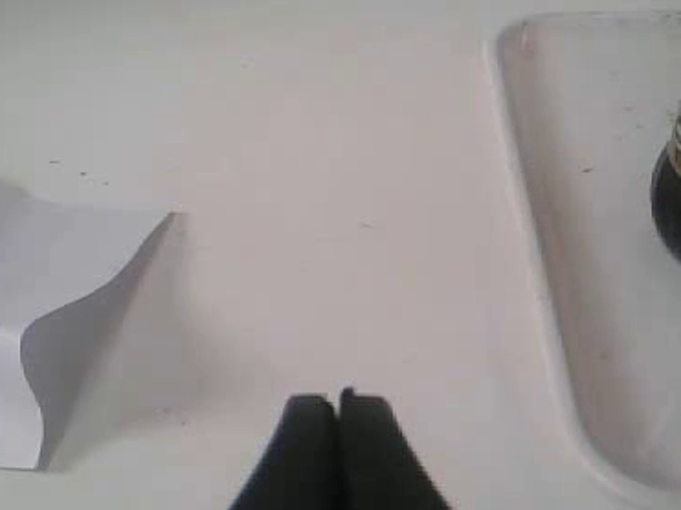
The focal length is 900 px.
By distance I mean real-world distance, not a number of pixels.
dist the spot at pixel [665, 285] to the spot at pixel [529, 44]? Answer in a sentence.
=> The spot at pixel [529, 44] lies at a distance from the spot at pixel [665, 285] of about 15.9 cm.
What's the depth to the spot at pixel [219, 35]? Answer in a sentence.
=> Along the camera's viewing axis, the spot at pixel [219, 35] is 44.7 cm out.
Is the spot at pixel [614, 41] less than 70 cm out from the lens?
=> Yep.
